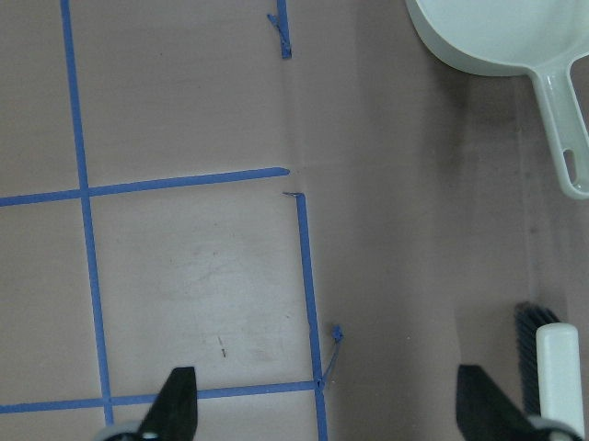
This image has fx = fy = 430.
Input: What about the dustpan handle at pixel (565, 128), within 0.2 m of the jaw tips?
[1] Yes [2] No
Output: [2]
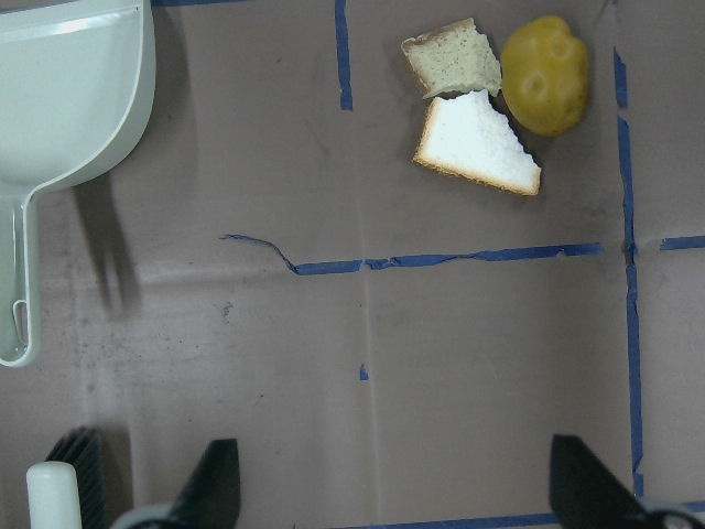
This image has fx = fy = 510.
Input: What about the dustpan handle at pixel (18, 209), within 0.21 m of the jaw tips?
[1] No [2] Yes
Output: [1]
